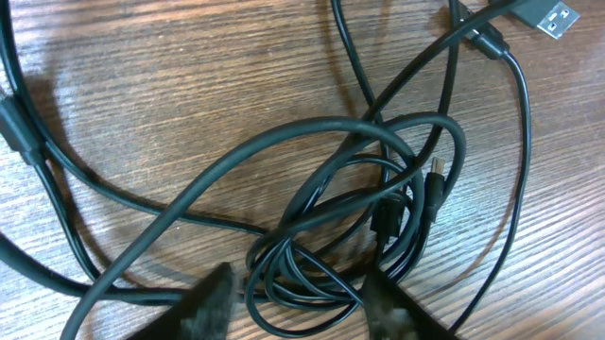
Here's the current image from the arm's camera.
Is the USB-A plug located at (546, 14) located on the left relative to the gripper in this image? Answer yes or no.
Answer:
No
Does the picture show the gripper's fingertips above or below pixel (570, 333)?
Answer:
Above
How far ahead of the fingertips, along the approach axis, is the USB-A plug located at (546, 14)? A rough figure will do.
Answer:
Roughly 4 in
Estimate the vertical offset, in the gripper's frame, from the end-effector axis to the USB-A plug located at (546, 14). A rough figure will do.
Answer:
3 in up
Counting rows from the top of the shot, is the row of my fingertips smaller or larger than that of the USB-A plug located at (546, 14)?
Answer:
Larger
